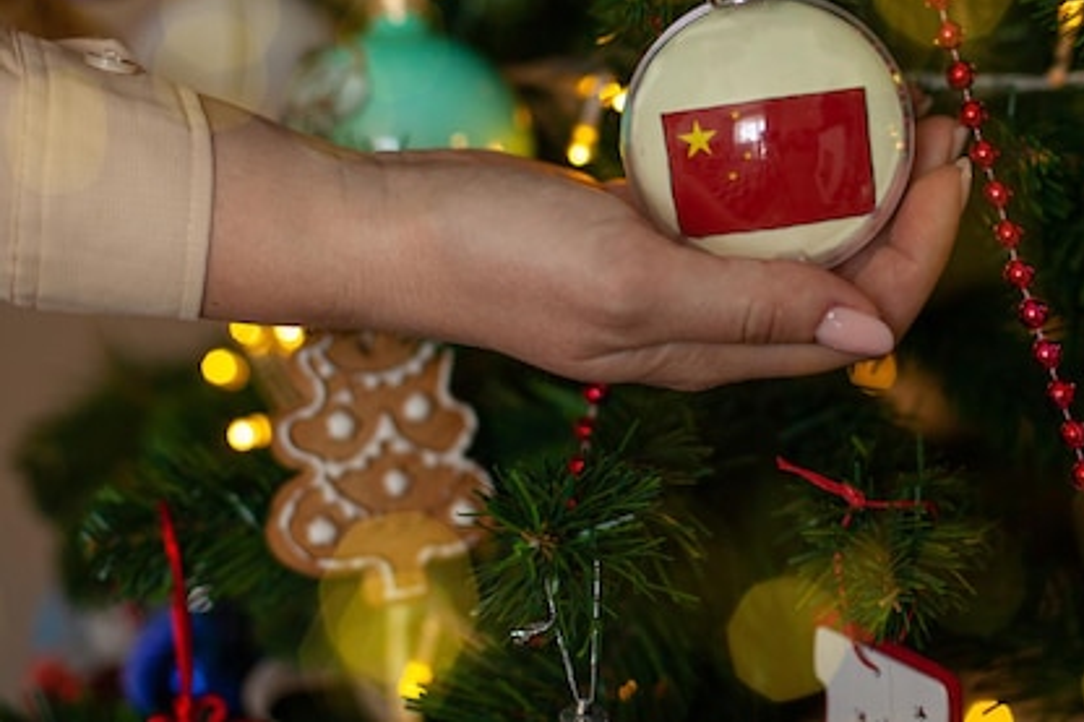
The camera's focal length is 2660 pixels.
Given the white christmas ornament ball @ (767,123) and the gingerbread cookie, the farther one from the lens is the gingerbread cookie.
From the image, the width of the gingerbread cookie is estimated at 72 millimetres.
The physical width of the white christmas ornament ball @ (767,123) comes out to 80 millimetres.
